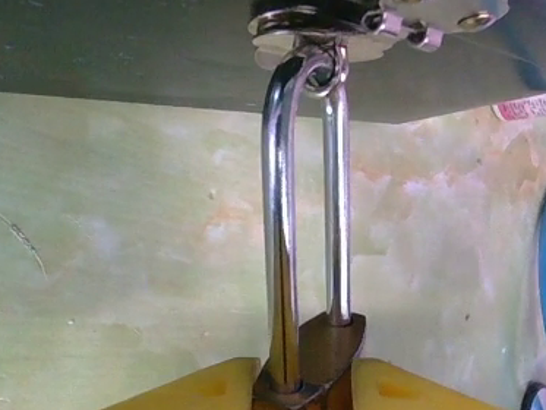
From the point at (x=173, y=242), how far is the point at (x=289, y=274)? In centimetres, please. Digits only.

6.9

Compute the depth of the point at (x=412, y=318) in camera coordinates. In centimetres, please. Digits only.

21.8

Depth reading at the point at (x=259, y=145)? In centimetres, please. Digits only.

16.4

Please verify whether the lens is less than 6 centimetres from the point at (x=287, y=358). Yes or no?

No

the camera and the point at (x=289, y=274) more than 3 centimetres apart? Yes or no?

Yes

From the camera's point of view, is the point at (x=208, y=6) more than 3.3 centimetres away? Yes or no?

Yes

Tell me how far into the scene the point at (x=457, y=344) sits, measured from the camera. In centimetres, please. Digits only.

24.2

